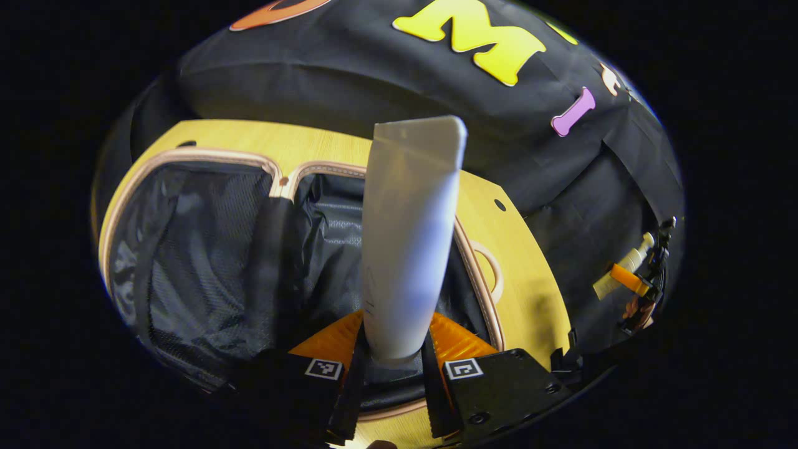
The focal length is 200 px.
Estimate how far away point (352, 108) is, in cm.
33.3
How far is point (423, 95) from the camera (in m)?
0.32
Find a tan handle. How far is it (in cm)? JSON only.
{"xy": [486, 253], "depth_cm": 36.5}
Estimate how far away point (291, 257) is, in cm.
14.8
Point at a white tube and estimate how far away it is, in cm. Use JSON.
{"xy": [416, 145], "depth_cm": 5.5}
